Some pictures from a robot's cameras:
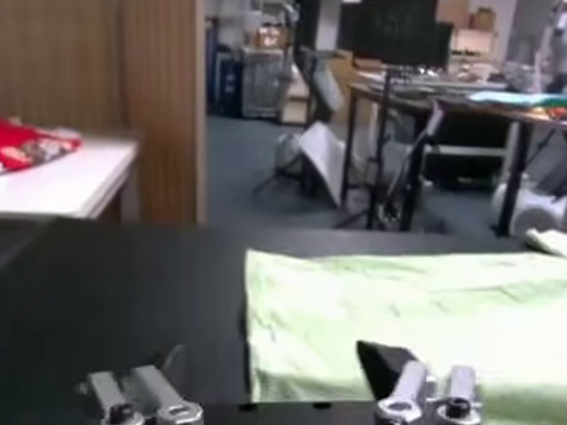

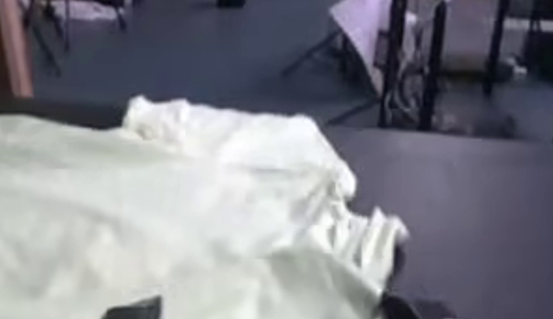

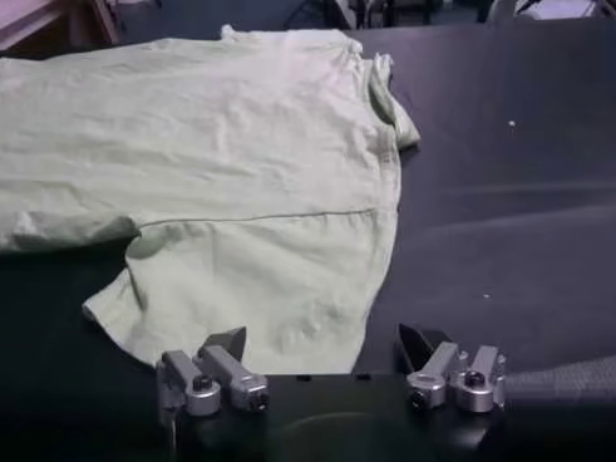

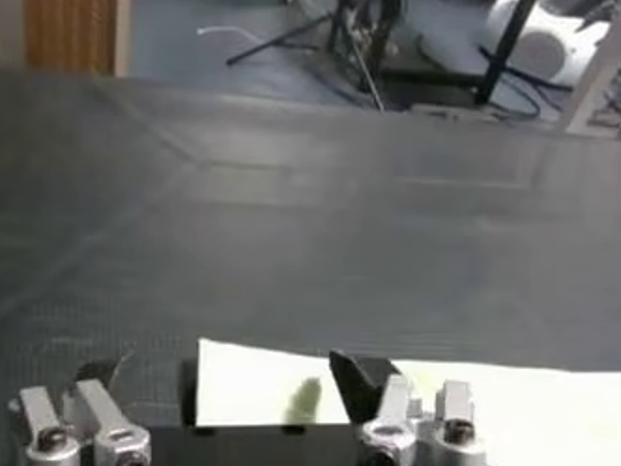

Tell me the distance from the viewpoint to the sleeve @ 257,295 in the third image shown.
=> Approximately 0.26 m.
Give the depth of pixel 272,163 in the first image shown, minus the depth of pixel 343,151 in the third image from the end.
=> 3.77 m.
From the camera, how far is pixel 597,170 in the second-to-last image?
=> Approximately 0.34 m.
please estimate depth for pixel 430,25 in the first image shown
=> Approximately 2.08 m.
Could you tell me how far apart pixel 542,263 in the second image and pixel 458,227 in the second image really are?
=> Approximately 0.06 m.
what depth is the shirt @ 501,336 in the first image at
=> Approximately 0.38 m.
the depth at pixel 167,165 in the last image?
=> Approximately 0.32 m.
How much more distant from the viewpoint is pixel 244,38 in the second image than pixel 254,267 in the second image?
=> Approximately 3.84 m.
